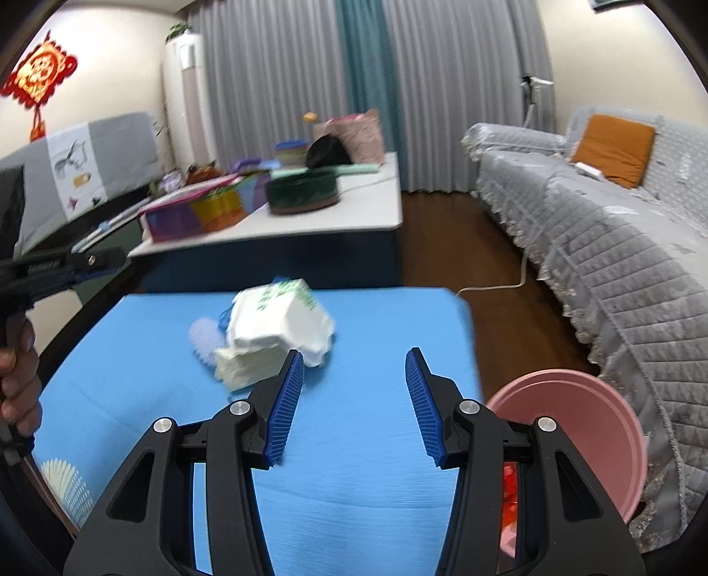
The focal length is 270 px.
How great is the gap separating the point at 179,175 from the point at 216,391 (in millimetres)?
1974

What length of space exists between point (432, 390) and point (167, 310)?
51.9cm

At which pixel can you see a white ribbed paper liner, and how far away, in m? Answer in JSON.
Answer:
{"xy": [204, 337], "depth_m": 0.305}

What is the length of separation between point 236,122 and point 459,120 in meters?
1.873

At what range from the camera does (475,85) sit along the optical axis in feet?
4.963

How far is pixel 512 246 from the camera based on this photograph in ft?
3.845

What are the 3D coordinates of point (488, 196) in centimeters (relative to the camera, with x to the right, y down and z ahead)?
(74.7, -52.4, 131.8)

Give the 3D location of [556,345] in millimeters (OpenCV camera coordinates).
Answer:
(601, 162, 632)

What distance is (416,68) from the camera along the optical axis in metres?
1.526

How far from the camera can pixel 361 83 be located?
1629 millimetres

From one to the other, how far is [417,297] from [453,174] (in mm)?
1987

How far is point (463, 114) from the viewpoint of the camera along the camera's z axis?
1.662m

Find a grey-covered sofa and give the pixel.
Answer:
(620, 248)

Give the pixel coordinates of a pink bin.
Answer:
(571, 426)

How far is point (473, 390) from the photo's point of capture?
24.4 centimetres

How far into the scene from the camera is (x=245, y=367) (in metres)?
0.266

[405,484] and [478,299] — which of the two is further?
[478,299]

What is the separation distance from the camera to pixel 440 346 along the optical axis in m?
0.302

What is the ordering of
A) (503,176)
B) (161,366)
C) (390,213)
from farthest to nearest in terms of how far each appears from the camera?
(503,176) > (390,213) > (161,366)

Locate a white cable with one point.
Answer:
(496,288)

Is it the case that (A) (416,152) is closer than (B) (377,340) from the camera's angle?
No
